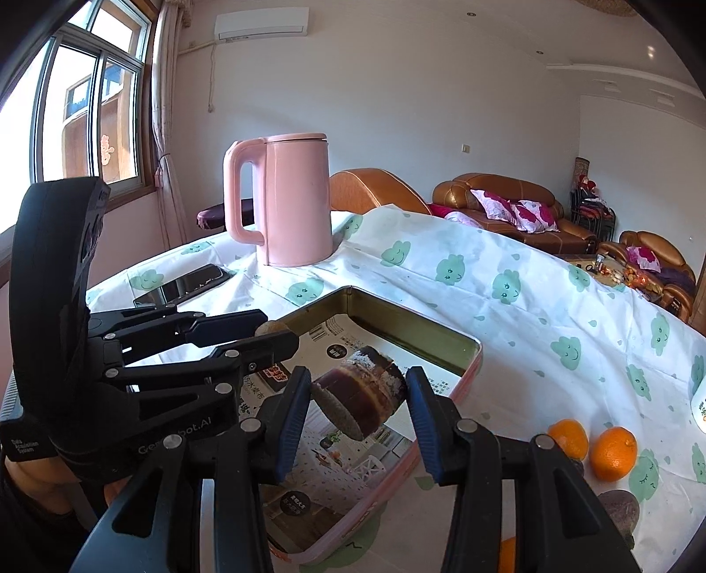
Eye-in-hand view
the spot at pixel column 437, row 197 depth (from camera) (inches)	97.5
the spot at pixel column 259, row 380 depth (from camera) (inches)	8.4
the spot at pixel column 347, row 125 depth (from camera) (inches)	80.8
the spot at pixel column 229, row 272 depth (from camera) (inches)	16.1
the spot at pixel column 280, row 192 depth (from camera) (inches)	14.8
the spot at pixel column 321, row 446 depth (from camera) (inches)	6.6
